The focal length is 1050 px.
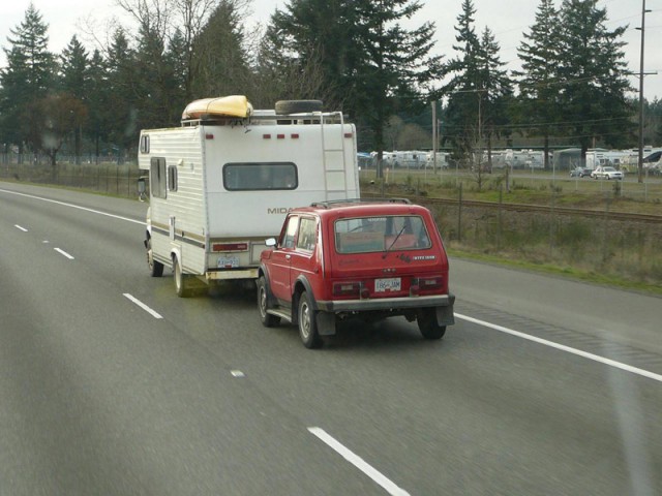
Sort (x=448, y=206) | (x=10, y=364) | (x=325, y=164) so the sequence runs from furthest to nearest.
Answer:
(x=448, y=206)
(x=325, y=164)
(x=10, y=364)

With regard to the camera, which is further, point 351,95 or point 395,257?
point 351,95

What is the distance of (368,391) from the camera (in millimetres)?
9680

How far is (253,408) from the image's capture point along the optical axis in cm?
902

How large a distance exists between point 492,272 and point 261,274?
7.24 meters

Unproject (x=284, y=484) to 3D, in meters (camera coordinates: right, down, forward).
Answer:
(-0.30, 1.53, 6.77)

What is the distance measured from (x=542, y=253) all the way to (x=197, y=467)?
18.8m

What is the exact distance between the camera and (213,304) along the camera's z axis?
53.2 feet

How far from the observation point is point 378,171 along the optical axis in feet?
250

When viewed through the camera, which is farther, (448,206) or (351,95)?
(351,95)

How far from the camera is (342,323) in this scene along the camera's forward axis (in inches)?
542

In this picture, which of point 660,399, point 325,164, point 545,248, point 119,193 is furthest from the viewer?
point 119,193

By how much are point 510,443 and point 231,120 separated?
29.5 feet

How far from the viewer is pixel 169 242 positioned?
17969mm

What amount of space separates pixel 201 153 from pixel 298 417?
7.62 metres

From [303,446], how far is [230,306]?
8.41 meters

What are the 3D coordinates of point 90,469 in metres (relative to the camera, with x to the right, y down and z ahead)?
(-1.65, 1.52, 7.16)

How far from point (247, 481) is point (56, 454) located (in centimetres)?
163

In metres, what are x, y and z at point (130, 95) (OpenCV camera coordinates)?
(-11.22, -8.56, 58.69)

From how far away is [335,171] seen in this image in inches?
634

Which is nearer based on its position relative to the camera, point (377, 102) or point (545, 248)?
point (545, 248)

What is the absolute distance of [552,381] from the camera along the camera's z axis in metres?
9.95

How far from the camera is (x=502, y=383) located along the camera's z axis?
991 cm
